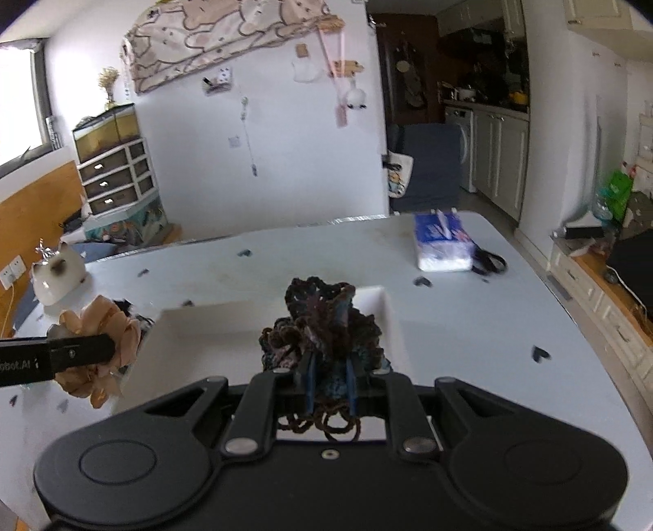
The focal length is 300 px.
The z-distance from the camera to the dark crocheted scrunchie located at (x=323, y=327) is 131 millimeters.
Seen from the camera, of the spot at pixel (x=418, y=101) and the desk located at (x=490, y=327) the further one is the spot at pixel (x=418, y=101).
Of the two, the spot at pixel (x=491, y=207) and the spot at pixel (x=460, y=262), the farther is the spot at pixel (x=491, y=207).
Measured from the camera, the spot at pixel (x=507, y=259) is 474 millimeters away.
